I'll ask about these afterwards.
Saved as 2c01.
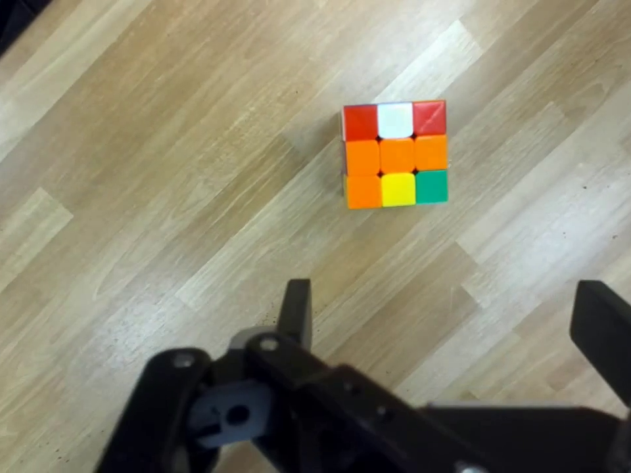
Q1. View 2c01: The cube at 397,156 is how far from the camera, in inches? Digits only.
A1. 10.2

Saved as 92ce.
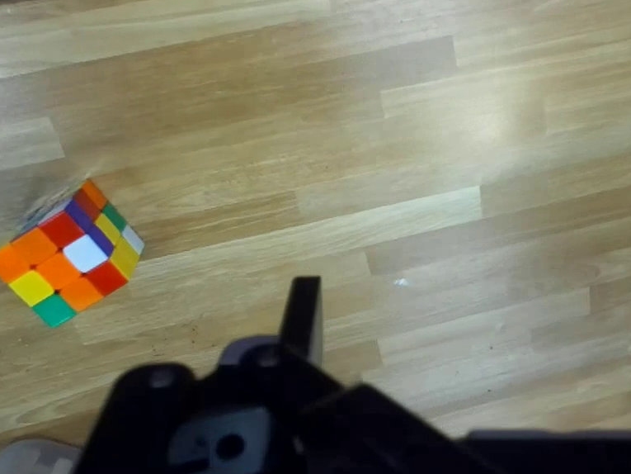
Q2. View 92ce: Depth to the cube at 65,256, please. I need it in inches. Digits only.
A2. 14.2

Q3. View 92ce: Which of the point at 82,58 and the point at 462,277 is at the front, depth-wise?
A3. point at 82,58

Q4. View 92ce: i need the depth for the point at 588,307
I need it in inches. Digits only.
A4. 19.1

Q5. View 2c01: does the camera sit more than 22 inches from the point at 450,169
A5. No.

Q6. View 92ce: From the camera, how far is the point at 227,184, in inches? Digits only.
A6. 16.4

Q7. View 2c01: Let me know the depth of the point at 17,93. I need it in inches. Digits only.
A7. 12.2

